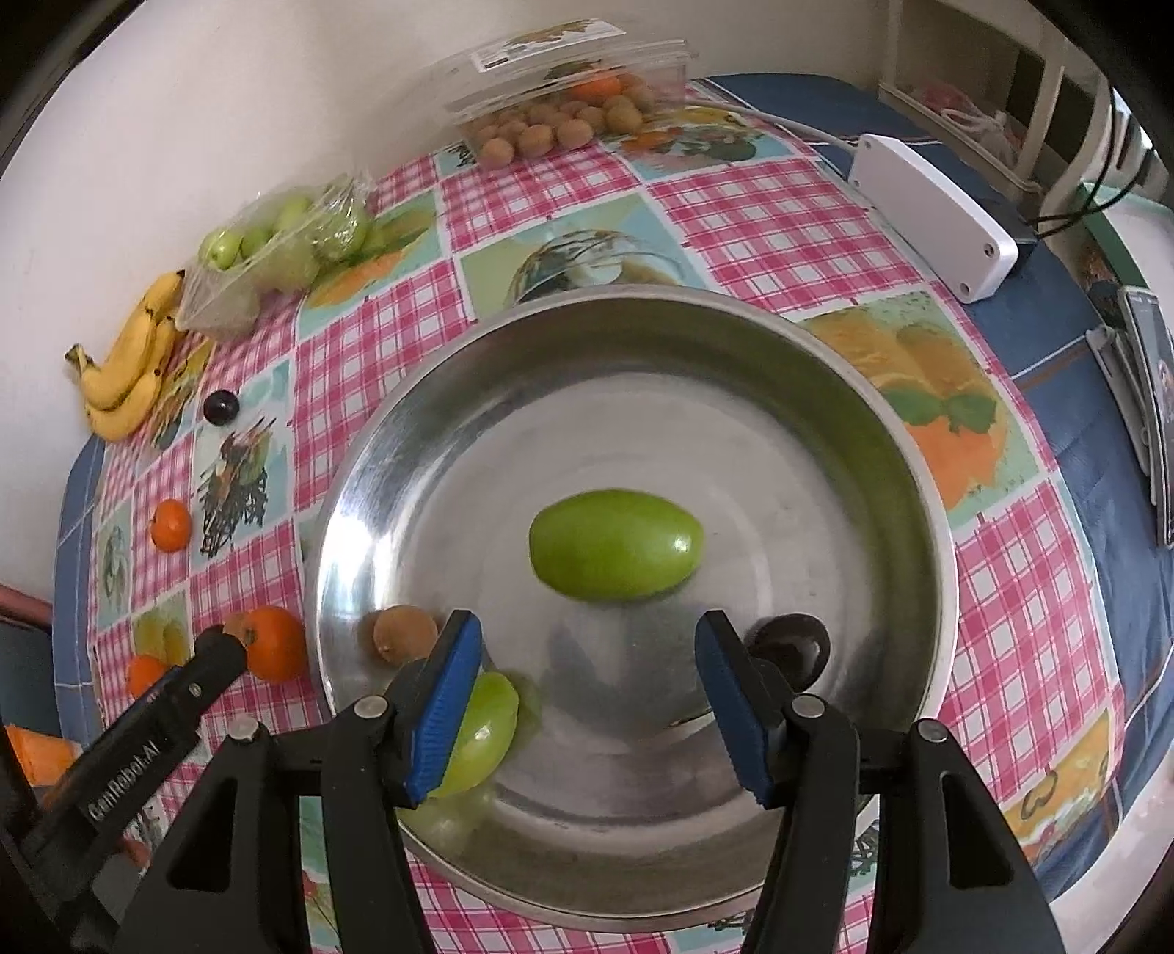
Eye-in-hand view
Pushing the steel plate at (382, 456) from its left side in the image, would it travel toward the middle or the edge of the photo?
the middle
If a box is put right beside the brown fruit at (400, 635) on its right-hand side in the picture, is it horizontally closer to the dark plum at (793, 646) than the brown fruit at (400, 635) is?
yes
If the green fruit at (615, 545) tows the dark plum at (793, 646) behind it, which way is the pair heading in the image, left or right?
left
